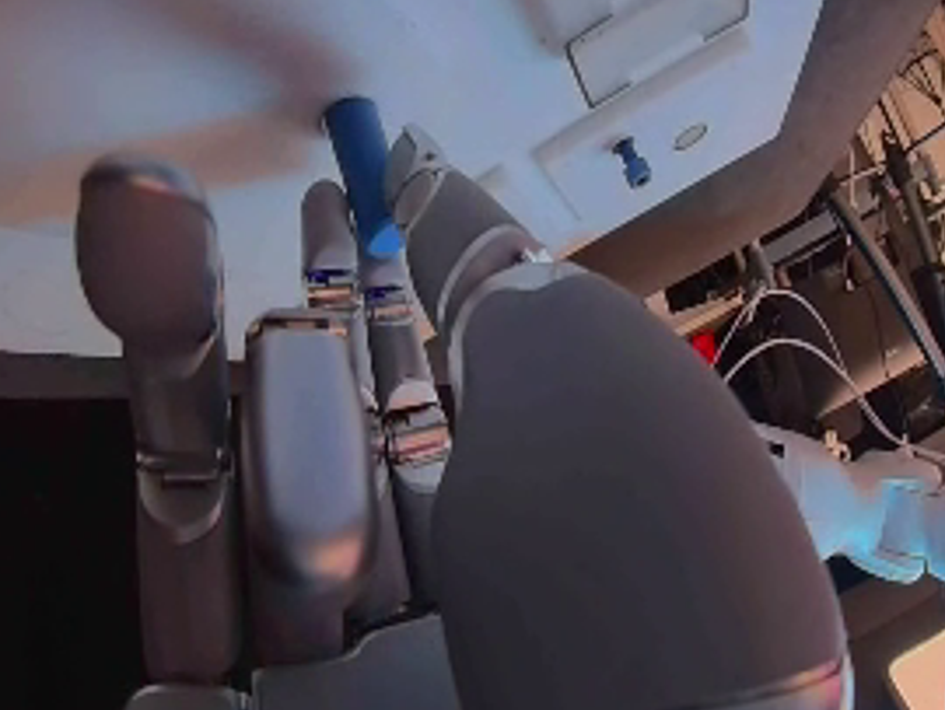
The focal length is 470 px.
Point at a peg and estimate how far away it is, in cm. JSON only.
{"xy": [362, 166], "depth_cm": 12.6}
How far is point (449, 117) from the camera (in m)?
0.174
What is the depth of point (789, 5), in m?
0.178
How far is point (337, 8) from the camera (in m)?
0.113
